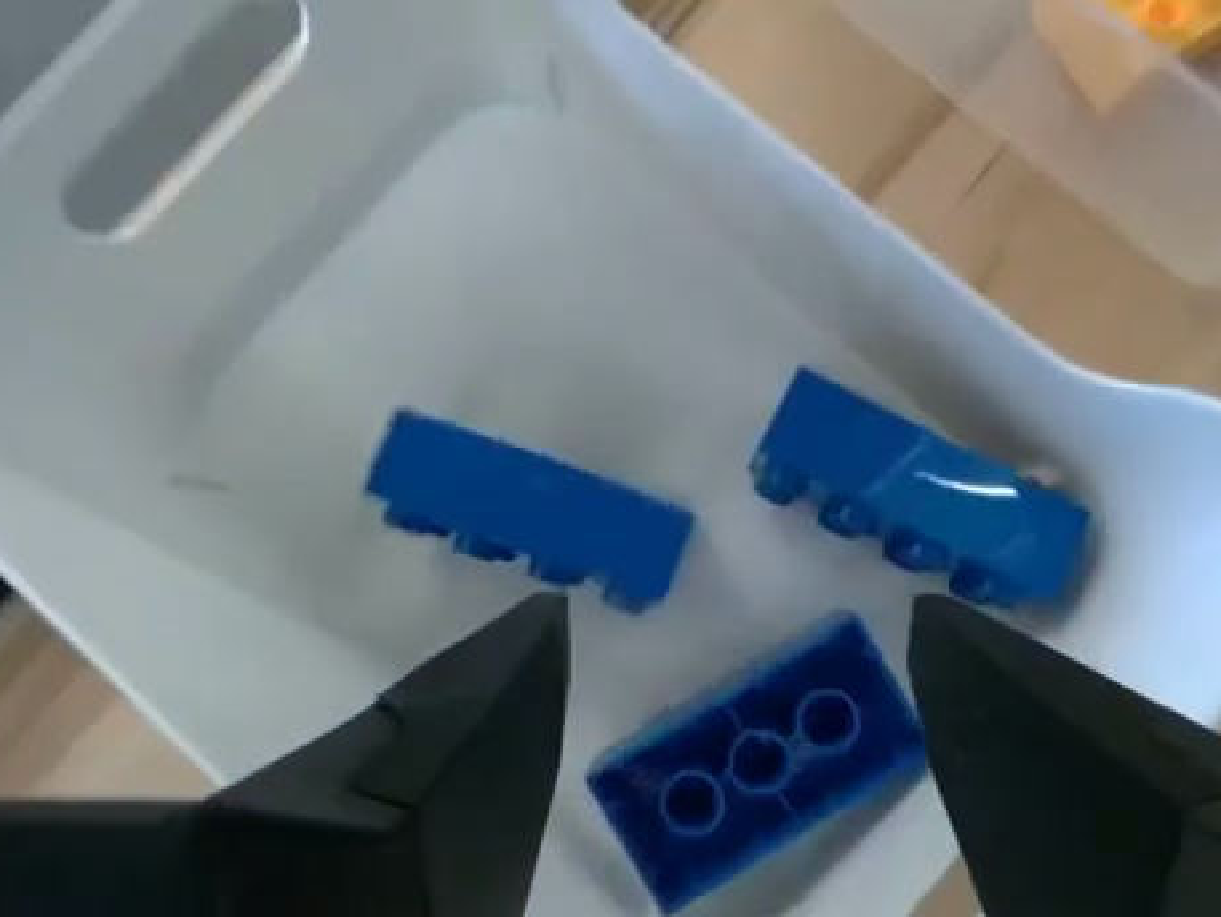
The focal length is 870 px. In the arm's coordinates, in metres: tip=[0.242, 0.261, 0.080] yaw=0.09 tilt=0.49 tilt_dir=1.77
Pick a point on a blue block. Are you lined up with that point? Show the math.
Blue block: pixel (795, 737)
Going straight down, the gripper lands at: (743, 624)
Gap right in the picture: about 0.009 m
Gap up in the picture: about -0.022 m
Picture right, in the arm's axes = (cos(yaw), sin(yaw)) = (cos(0.09), sin(0.09)) = (0.996, 0.090)
Picture up, in the arm's axes = (-sin(yaw), cos(yaw)) = (-0.090, 0.996)
Move = gap right * picture right + gap up * picture up = 0.009 * (0.996, 0.090) + (-0.022) * (-0.090, 0.996) = (0.011, -0.021) m
Target = tip + move = (0.242, 0.261) + (0.011, -0.021) = (0.253, 0.240) m
Length of the move = sqrt(0.011^2 + (-0.021)^2) = 0.024 m
Lined up (within 0.02 m)? 0.024 >= 0.02, so no
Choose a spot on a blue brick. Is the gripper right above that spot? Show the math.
Blue brick: pixel (974, 523)
Going straight down, the gripper lands at: (743, 624)
Gap right in the picture: about 0.044 m
Gap up in the picture: about 0.019 m
Picture right, in the arm's axes = (cos(yaw), sin(yaw)) = (cos(0.09), sin(0.09)) = (0.996, 0.090)
Picture up, in the arm's axes = (-sin(yaw), cos(yaw)) = (-0.090, 0.996)
Move = gap right * picture right + gap up * picture up = 0.044 * (0.996, 0.090) + 0.019 * (-0.090, 0.996) = (0.042, 0.023) m
Target = tip + move = (0.242, 0.261) + (0.042, 0.023) = (0.284, 0.284) m
Length of the move = sqrt(0.042^2 + 0.023^2) = 0.048 m
Lined up (within 0.02 m)? 0.048 >= 0.02, so no
